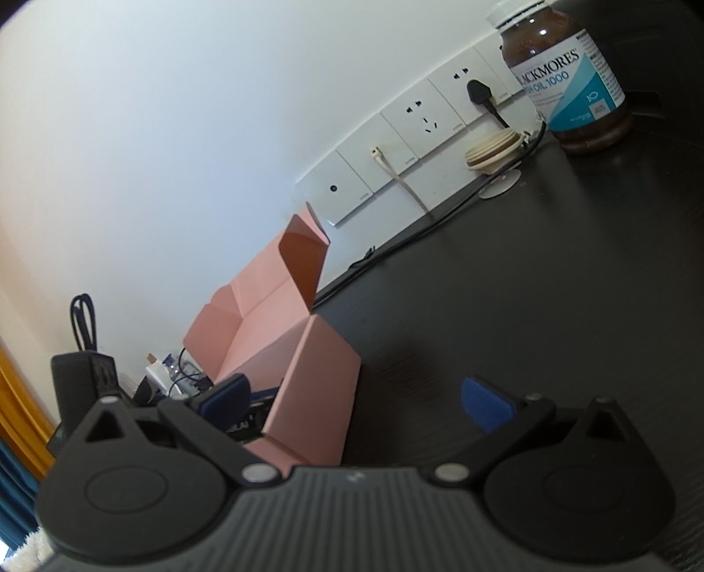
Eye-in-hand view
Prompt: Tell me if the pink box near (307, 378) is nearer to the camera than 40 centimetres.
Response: Yep

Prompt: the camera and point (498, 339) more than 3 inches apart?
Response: Yep

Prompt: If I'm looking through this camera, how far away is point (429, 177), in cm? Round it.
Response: 43 centimetres

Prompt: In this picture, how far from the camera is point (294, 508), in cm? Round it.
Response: 5 centimetres

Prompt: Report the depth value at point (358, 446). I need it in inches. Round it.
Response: 7 inches

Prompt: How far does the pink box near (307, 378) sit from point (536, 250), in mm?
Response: 180 millimetres

